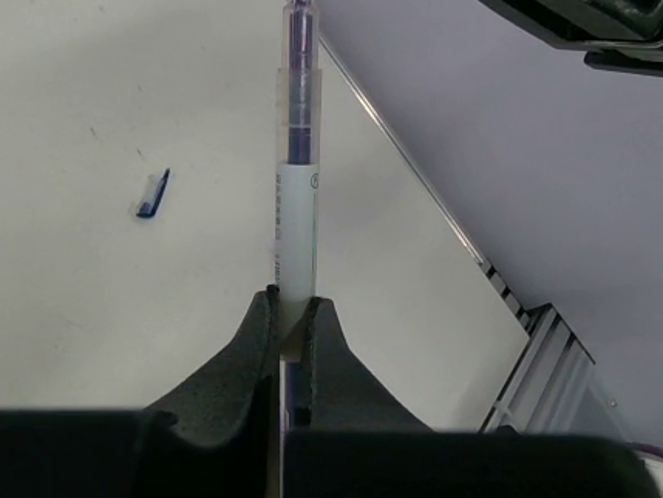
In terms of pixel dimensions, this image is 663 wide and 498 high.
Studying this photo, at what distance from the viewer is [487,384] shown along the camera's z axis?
0.604 meters

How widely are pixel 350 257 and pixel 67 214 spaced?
0.246 m

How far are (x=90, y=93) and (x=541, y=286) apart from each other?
0.528 m

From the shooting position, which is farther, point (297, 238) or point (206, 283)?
point (206, 283)

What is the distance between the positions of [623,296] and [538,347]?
107mm

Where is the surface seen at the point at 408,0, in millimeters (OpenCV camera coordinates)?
(81, -262, 632)

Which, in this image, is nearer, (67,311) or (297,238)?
(297,238)

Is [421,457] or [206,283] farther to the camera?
[206,283]

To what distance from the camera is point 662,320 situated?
65.3cm

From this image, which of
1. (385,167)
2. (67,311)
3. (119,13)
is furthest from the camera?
(385,167)

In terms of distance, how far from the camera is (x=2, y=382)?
13.59 inches

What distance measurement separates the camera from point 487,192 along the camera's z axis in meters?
0.690

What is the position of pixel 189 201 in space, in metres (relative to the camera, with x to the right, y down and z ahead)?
(-0.110, -0.037, 0.468)

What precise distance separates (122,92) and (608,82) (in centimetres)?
43.8

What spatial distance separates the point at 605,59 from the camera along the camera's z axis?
0.152m

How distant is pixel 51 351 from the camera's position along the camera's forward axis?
36.7 cm

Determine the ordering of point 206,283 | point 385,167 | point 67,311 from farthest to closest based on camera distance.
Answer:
point 385,167, point 206,283, point 67,311

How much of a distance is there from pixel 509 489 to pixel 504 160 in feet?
2.172

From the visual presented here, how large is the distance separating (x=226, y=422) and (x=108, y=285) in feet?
1.170

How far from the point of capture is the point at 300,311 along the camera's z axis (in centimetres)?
13.3

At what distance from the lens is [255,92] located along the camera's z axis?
1.829 feet

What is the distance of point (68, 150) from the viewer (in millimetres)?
423

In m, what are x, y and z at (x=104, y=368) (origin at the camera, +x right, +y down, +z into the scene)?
(-0.145, 0.076, 0.383)
